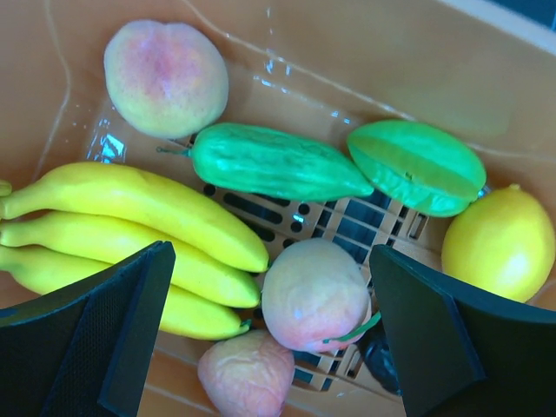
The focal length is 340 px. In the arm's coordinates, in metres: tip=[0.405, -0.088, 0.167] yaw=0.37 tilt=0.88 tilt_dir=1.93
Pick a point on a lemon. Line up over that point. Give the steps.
Lemon: at (499, 247)
Where the gripper would land: (270, 232)
Offset right in the picture ≈ 0.147 m
Offset up in the picture ≈ -0.006 m
Picture right, in the arm's axes = (cos(yaw), sin(yaw)) = (cos(0.37), sin(0.37)) = (0.932, 0.362)
Picture up, in the arm's axes = (-sin(yaw), cos(yaw)) = (-0.362, 0.932)
Move = offset right * picture right + offset up * picture up = 0.147 * (0.932, 0.362) + (-0.006) * (-0.362, 0.932) = (0.139, 0.048) m
Target = tip + move = (0.405, -0.088) + (0.139, 0.048) = (0.544, -0.040) m
Length of the move = sqrt(0.139^2 + 0.048^2) = 0.147 m
Lined up to begin with (within 0.02 m)? 0.147 >= 0.02, so no
